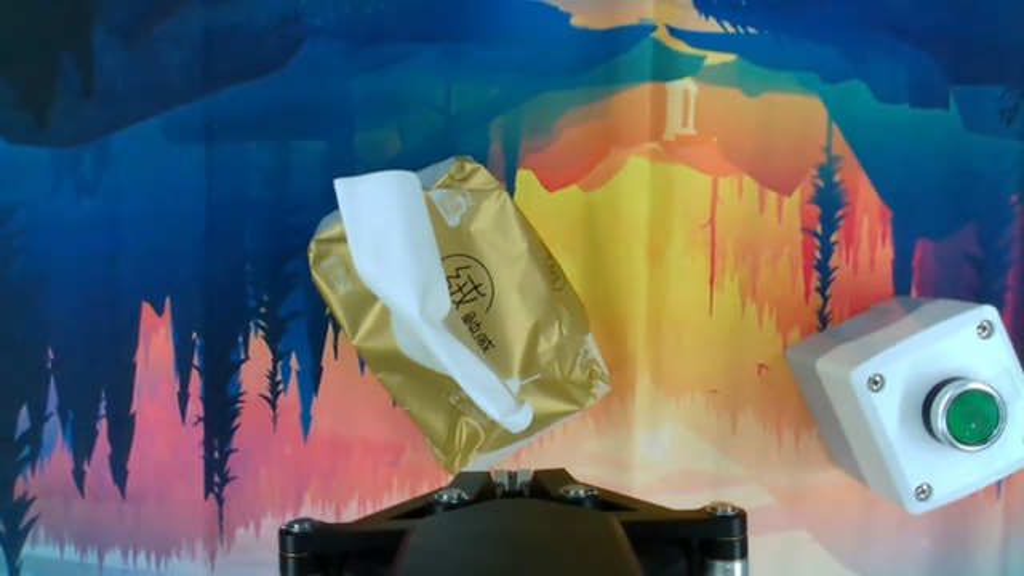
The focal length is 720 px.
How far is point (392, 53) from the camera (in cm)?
35.8
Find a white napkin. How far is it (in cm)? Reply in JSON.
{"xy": [400, 255], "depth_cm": 28.0}
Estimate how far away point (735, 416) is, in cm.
37.6
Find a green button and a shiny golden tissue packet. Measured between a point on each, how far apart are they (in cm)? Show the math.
Green button: at (975, 418), depth ≈ 29.4 cm
Shiny golden tissue packet: at (456, 304), depth ≈ 30.9 cm
Gap in the image plane ≈ 21.7 cm
Depth gap = 30.9 - 29.4 = 1.5 cm
Distance = √(gap in the image plane² + depth gap²) = √(21.7² + 1.5²) = 21.8 cm
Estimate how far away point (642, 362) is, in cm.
37.1
